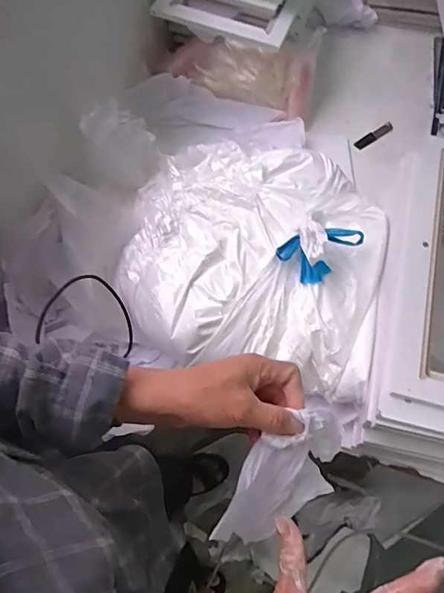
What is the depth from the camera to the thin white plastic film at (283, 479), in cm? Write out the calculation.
Edge pixels: (209, 538), (340, 428)
Actual size across the line of sight ≈ 16.3 cm
Size in pixels = √((340 - 209)² + (538 - 428)²) = 171 px
Focal length ≈ 440 px
Distance from the camera = focal length · actual size / size in pixels = 440 · 16.3 / 171 = 41.9 cm
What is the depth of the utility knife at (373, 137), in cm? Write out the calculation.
Edge pixels: (355, 147), (391, 123)
Actual size across the line of sight ≈ 8.8 cm
Size in pixels = √((391 - 355)² + (147 - 123)²) = 43 px
Distance from the camera = focal length · actual size / size in pixels = 440 · 8.8 / 43 = 90.0 cm
